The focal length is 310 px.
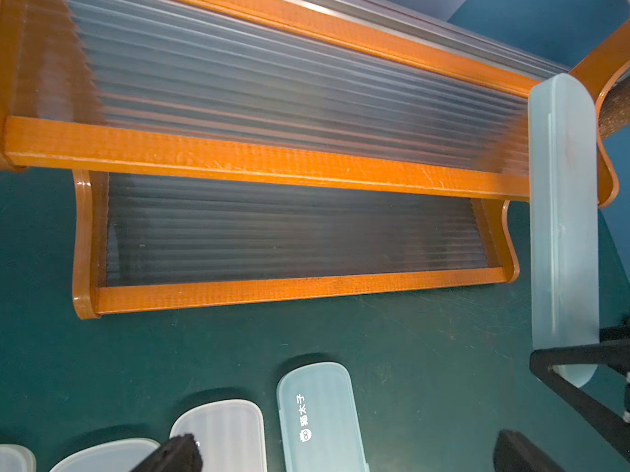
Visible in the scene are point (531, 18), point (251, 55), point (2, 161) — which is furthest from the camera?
point (531, 18)

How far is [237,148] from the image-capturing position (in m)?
0.192

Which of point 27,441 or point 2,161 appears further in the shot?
point 27,441

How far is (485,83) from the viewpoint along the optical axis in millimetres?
303

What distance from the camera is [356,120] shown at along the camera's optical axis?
0.239 meters

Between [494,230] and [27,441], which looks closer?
[27,441]

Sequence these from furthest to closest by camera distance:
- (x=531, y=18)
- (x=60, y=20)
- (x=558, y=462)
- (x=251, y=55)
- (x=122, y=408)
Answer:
(x=531, y=18), (x=558, y=462), (x=122, y=408), (x=251, y=55), (x=60, y=20)

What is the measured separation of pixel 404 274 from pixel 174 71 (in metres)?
0.279

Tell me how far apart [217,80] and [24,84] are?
0.091m

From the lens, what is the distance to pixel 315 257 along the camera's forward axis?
339 mm

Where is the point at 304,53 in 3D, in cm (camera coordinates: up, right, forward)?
(12.7, -0.6, 24.5)

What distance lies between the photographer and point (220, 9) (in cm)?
23.1

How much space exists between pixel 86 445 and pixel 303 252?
0.748ft

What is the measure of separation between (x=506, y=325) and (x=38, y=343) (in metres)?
0.504

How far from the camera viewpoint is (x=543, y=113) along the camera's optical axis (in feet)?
0.731

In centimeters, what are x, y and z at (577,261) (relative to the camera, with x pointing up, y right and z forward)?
(-1.8, 19.5, 20.9)

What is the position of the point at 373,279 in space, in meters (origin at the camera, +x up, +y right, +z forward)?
(-0.047, 0.067, 0.342)

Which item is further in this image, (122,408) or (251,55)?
(122,408)

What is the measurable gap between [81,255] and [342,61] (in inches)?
9.58

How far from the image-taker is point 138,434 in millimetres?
252

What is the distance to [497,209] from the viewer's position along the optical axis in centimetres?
41.7

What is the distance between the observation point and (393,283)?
1.144ft

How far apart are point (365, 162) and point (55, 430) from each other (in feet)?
0.964
